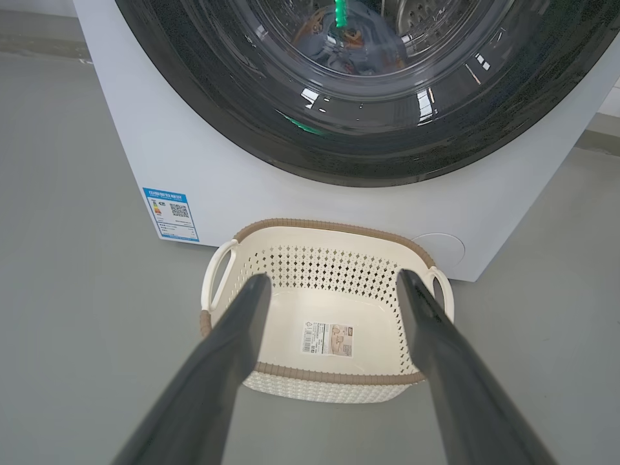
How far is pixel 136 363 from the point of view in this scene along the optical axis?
0.451 metres

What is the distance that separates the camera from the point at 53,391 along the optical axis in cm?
42.3

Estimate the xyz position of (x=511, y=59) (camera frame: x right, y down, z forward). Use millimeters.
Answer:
(196, -169, 284)

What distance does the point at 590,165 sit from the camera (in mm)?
975

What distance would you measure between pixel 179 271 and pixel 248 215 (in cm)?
16.4

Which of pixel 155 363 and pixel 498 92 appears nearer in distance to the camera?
pixel 498 92

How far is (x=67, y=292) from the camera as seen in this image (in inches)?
20.49

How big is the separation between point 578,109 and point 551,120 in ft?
0.095

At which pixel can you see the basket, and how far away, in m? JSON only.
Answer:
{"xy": [318, 374], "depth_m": 0.312}

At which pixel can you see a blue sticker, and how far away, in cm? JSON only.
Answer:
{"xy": [170, 214], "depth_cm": 53.7}

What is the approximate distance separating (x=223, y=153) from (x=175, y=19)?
160mm

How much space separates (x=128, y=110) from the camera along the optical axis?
16.04 inches

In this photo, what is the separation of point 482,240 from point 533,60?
28.1 cm

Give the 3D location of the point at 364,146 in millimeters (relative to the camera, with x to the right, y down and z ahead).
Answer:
(64, -99, 363)

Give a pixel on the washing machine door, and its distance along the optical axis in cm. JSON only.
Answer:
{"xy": [382, 152], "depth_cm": 36.2}

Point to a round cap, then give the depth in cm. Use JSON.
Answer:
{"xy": [444, 248], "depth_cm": 50.7}

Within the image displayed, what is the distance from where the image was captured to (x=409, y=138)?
1.141 feet

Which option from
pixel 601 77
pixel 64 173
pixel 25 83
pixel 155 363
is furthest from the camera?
pixel 25 83

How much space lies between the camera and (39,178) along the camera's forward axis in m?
0.695

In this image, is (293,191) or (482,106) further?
(293,191)

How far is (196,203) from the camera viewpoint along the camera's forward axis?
1.665ft
